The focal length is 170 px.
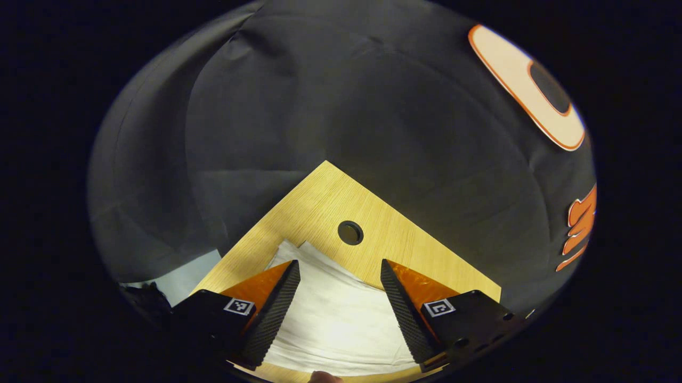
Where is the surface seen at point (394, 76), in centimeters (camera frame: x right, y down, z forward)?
(8.1, -20.6, 18.6)

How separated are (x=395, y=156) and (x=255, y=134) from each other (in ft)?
0.94

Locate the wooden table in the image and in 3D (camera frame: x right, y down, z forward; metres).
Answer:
(415, 244), at (0.195, 0.142, 0.396)

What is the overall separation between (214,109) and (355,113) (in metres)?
0.27

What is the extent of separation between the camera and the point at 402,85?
0.19 meters

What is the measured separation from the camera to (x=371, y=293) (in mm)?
252

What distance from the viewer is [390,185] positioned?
36.8cm

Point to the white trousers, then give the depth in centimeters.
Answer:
(335, 314), 20.7 centimeters

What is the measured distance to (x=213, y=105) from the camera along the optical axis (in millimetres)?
199

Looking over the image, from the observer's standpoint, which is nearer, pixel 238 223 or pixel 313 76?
pixel 313 76

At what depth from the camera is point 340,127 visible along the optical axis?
0.998ft

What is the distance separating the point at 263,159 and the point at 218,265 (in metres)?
0.28

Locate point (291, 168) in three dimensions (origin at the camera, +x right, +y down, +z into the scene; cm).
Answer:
(-12.4, -8.1, 41.6)

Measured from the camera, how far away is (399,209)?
0.41m

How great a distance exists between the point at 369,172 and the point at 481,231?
34.5 cm

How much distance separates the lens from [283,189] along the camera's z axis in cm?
45.2

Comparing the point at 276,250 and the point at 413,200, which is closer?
the point at 276,250

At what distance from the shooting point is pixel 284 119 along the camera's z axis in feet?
0.95

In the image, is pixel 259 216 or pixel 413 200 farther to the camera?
pixel 259 216
